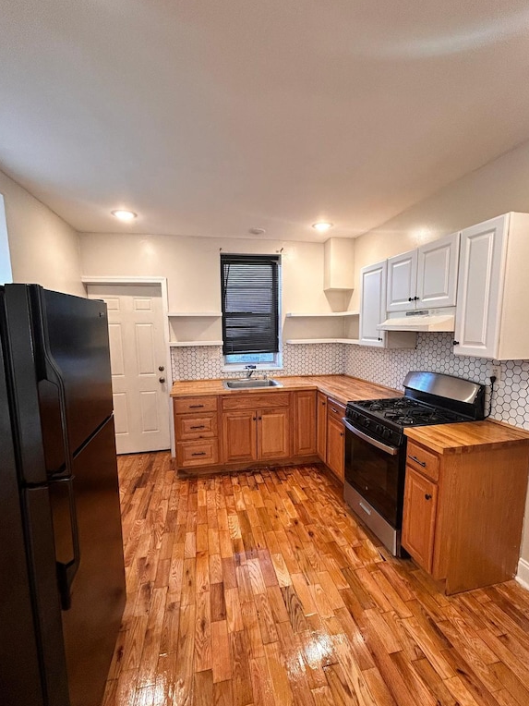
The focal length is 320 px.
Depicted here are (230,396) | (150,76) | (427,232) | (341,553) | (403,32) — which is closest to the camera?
(403,32)

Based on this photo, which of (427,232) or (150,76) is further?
(427,232)

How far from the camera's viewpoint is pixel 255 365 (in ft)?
13.4

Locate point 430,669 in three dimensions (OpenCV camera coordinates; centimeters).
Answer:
(76, 144, 138)

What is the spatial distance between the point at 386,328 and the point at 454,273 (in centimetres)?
74

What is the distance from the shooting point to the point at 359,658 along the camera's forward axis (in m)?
1.43

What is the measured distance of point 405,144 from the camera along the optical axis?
6.20ft

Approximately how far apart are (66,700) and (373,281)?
10.5ft

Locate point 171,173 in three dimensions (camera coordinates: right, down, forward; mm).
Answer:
(-630, -1214, 2260)

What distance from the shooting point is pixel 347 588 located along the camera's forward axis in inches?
72.8

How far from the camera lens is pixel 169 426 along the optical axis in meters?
4.01

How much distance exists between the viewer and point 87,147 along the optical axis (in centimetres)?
195

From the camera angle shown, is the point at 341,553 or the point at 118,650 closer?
the point at 118,650

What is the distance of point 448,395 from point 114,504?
229 centimetres

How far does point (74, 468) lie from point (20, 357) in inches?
17.0

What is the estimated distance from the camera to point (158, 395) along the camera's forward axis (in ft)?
13.1

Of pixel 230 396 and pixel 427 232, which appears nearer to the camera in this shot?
pixel 427 232

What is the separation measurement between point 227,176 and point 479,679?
308 cm

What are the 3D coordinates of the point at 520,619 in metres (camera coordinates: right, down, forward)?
(1.37, 1.43, 1.62)

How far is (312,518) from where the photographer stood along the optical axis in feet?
8.39

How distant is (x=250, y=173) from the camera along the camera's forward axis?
225cm

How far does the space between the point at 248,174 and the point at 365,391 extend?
2188mm

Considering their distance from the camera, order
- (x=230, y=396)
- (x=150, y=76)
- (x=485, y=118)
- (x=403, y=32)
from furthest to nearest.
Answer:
1. (x=230, y=396)
2. (x=485, y=118)
3. (x=150, y=76)
4. (x=403, y=32)
